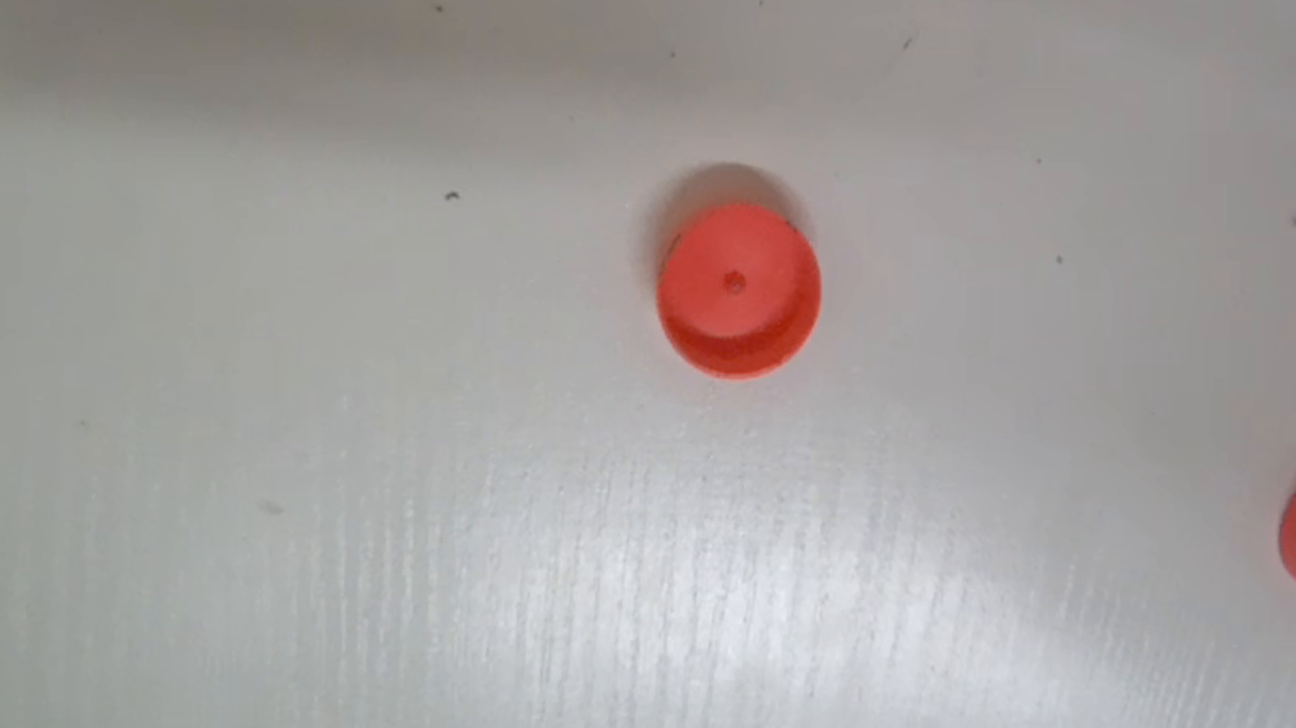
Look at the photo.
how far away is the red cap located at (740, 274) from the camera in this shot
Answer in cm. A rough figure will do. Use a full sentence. The camera sees the red cap located at (740, 274) at a depth of 18 centimeters.
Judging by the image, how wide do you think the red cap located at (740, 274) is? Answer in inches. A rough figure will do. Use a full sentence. To fit around the red cap located at (740, 274), the fingers should spread 1 inch.
